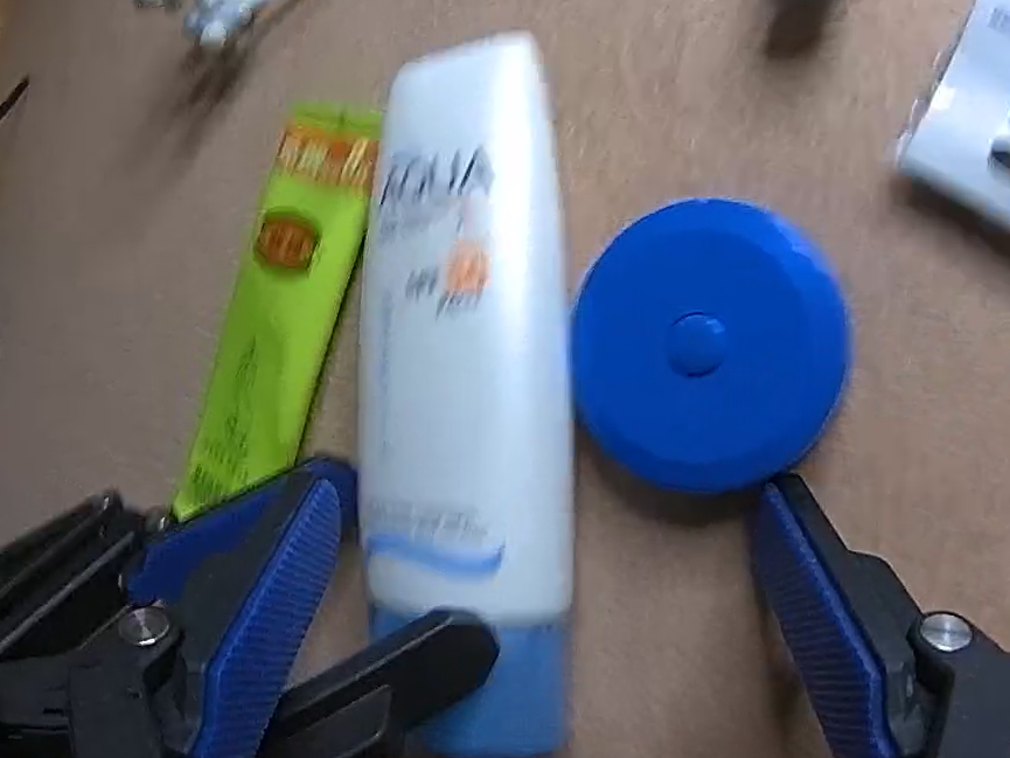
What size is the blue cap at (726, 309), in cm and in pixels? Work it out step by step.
Real span ≈ 4.8 cm
Edges: (646, 478), (772, 213)
Apparent span = √((772 - 646)² + (478 - 213)²) = 293 px
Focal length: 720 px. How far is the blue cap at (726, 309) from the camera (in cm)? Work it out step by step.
Distance from the camera = focal length × real span / apparent span = 720 × 4.8 / 293 = 11.8 cm
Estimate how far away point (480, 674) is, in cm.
11.4
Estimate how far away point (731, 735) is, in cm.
11.6
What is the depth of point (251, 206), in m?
0.21
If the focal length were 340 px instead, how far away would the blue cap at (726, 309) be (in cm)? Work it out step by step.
Distance from the camera = focal length × real span / apparent span = 340 × 4.8 / 293 = 5.6 cm
